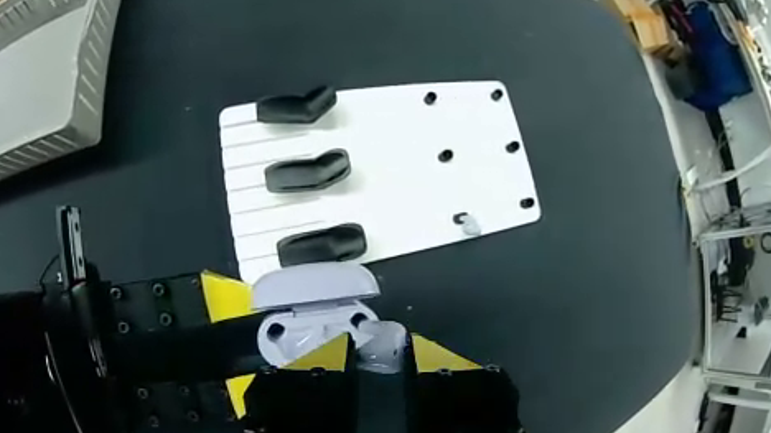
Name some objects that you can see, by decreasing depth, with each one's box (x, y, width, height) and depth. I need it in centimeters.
white perforated board: [219, 81, 321, 202]; 32.4 cm
black plastic handle: [257, 86, 81, 37]; 27.9 cm
black plastic handle: [265, 148, 86, 46]; 27.0 cm
black plastic handle: [277, 224, 90, 43]; 26.3 cm

